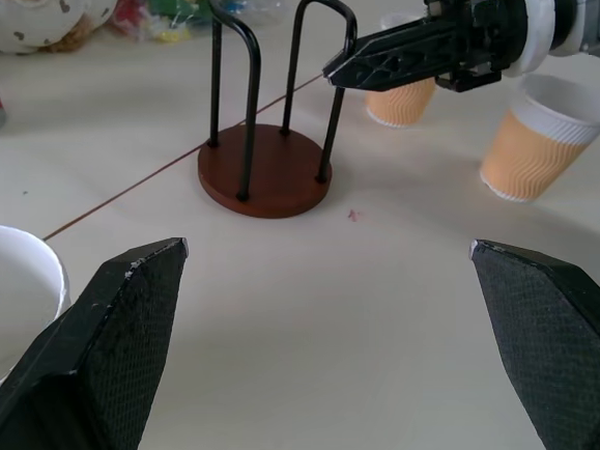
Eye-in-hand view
What's the range from the camera to point [106, 297]? No need to be exact.
Answer: about 66 millimeters
From the camera's viewpoint, is point [254, 90] closer in than point [439, 231]?
Answer: yes
closest to cam between point [140, 298] and point [38, 219]?
Answer: point [140, 298]
